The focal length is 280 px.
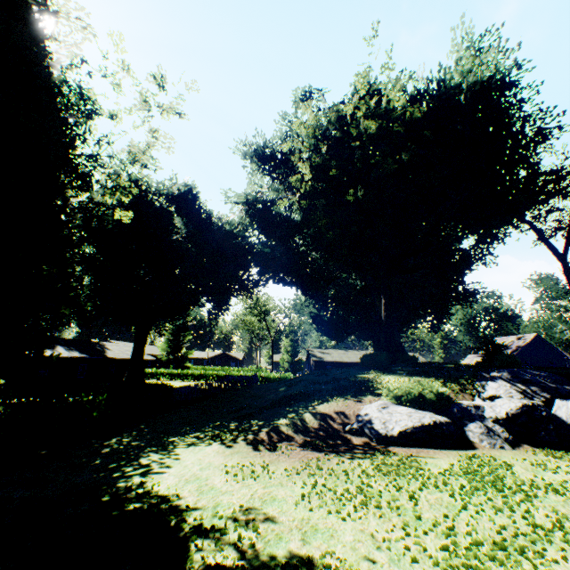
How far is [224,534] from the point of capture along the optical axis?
499 centimetres

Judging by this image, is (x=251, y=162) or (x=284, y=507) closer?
(x=284, y=507)

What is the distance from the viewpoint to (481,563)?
14.6ft

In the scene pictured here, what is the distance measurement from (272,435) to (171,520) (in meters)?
6.00

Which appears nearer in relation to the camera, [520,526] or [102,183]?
[520,526]

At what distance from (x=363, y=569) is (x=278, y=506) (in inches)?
89.6

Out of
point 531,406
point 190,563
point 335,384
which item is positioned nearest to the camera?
point 190,563

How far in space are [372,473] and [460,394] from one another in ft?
30.3

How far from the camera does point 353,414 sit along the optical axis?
13.2 m

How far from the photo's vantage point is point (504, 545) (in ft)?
15.8

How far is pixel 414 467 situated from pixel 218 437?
23.3ft

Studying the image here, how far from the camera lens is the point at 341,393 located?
16016 mm

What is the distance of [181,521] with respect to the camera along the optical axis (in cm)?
537

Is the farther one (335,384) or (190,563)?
(335,384)

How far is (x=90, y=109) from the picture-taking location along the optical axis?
12.5 m

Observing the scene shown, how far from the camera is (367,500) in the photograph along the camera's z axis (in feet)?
20.9

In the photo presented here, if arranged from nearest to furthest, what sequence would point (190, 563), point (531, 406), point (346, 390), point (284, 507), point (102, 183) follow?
point (190, 563), point (284, 507), point (531, 406), point (346, 390), point (102, 183)

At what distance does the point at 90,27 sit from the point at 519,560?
18853 millimetres

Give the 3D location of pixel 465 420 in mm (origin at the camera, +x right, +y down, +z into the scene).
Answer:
(7698, 5797, 12164)

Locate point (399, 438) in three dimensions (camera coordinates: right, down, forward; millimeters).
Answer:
(4471, 6001, 11133)

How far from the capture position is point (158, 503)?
20.9 feet

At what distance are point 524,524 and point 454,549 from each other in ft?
7.23

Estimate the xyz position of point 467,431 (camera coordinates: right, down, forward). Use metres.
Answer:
(7.58, 6.10, 11.87)
